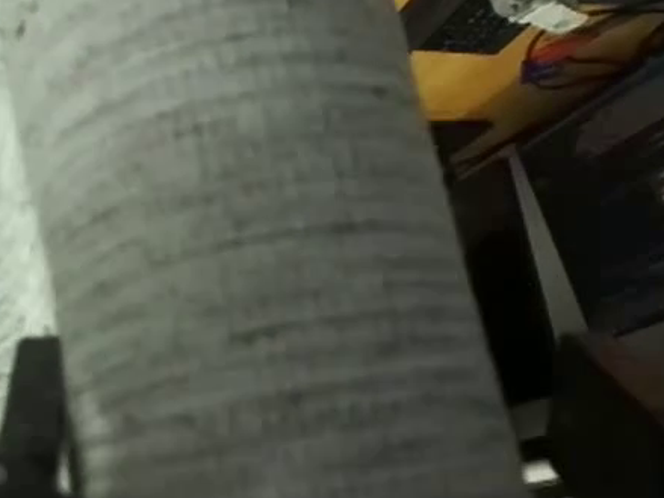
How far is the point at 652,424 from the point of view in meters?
0.14

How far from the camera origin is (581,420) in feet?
0.53

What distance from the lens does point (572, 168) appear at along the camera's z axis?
1.68 metres

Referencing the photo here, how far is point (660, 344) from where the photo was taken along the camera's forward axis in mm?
1675

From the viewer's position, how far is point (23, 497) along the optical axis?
112 mm

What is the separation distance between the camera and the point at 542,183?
173.4cm

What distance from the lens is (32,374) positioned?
0.462ft

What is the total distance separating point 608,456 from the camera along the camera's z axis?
154mm

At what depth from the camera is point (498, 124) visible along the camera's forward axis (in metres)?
2.06
